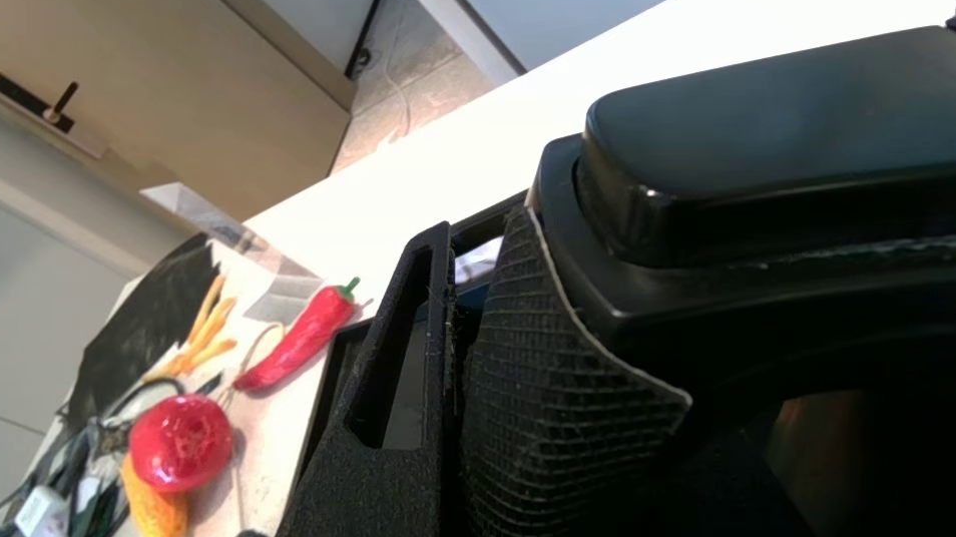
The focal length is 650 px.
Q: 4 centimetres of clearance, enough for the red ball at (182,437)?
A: no
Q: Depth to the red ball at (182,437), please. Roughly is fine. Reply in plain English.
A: Around 51 centimetres.
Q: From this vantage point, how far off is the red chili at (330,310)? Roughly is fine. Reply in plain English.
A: The camera is 53 centimetres from the red chili at (330,310).
